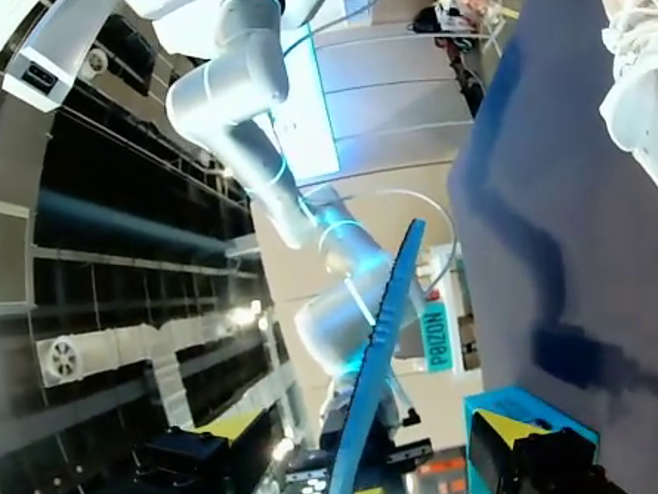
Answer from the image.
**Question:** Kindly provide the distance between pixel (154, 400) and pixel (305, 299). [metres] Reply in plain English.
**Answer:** Roughly 3.98 m.

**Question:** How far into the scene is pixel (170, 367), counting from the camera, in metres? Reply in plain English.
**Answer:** 4.68 m, roughly.

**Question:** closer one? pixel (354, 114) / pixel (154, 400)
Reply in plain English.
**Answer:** The closer one is pixel (354, 114).

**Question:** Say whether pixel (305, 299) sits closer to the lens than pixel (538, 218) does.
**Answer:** Nope.

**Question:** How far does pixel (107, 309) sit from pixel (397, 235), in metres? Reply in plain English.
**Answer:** It comes to 4.26 m.

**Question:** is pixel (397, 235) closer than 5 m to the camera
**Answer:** Yep.

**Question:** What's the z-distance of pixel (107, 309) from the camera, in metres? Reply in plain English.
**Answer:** 3.78 m from the camera.

